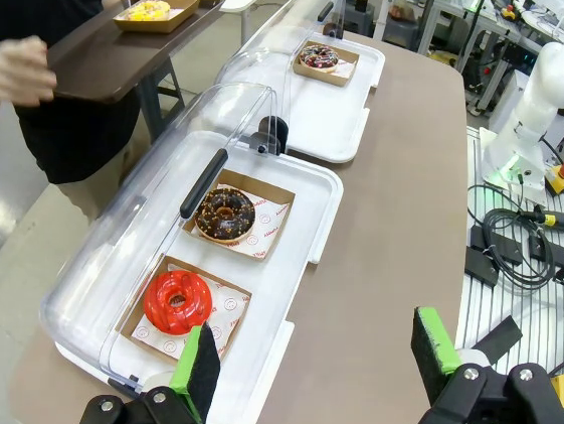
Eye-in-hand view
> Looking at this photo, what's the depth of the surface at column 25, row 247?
approx. 1400 millimeters
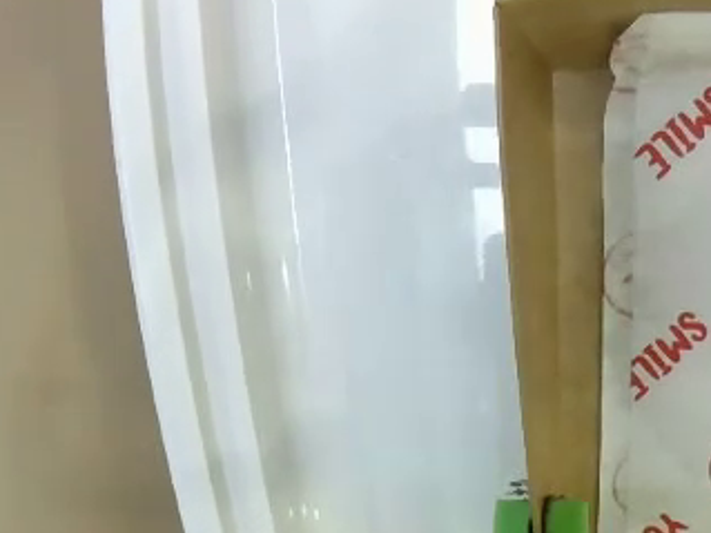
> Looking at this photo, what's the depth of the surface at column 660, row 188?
approx. 144 millimeters
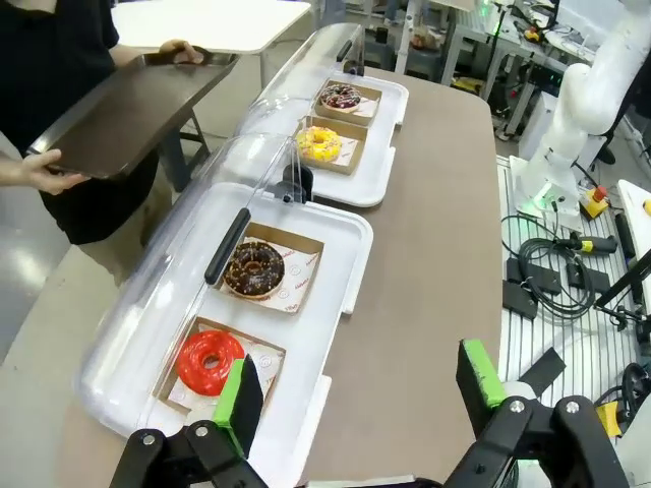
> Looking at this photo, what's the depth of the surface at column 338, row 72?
approx. 893 millimeters
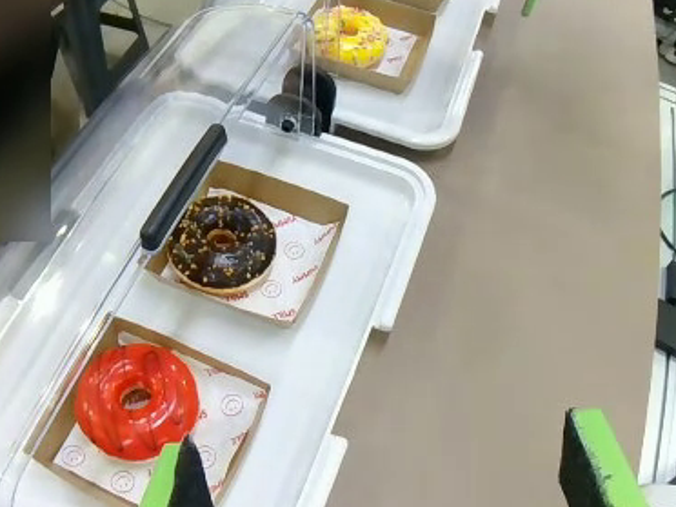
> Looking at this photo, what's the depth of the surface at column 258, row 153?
approx. 628 millimeters
